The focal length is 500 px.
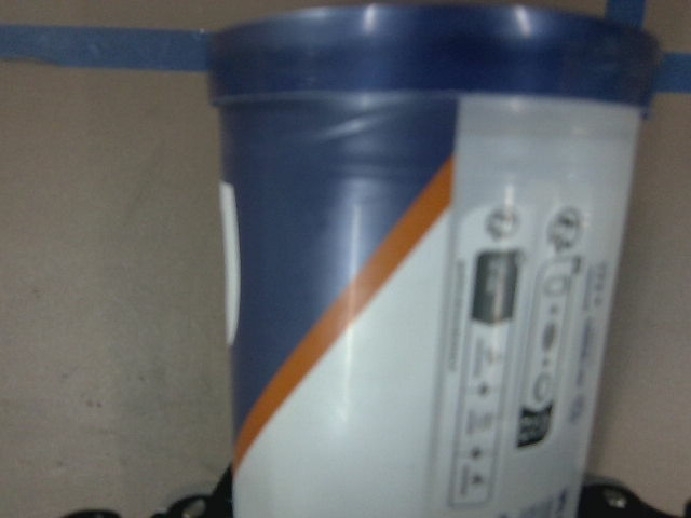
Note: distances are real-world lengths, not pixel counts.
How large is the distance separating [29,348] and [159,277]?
0.153 ft

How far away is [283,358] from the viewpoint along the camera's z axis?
75mm

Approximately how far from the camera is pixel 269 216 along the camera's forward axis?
72 mm

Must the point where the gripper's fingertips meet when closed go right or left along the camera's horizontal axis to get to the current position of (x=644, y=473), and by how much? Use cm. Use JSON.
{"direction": "right", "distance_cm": 8.2}

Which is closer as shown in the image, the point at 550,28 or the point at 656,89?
the point at 550,28

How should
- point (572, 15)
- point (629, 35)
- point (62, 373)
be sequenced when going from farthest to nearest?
point (62, 373) → point (629, 35) → point (572, 15)

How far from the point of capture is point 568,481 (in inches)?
3.42

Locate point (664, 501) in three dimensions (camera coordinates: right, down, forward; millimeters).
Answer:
(102, 77, 160)

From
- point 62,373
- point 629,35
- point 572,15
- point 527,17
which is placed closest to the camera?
point 527,17

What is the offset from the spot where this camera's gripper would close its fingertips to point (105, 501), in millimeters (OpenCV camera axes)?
(-91, 20, 2)

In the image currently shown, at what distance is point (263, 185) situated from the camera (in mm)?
71

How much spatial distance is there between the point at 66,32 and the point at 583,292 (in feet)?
0.446

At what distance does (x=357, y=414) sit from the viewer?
7.2 centimetres

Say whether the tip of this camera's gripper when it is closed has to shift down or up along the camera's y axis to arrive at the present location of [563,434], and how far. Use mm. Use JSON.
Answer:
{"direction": "up", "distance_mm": 25}

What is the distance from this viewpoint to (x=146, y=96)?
132 millimetres

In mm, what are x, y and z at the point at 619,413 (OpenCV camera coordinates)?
(83, 47, 153)

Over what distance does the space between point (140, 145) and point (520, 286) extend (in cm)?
11.0

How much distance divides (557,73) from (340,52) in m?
0.027

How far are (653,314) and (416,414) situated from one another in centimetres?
10.9

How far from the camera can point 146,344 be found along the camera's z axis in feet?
0.489

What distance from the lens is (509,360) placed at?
2.76 inches

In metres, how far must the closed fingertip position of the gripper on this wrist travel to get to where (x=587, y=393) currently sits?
0.080

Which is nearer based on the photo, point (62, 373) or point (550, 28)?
point (550, 28)

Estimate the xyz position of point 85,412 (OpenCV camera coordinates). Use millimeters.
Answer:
(-81, 47, 155)

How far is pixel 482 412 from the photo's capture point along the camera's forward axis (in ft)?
0.234

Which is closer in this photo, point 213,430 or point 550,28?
point 550,28

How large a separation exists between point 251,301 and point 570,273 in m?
0.047
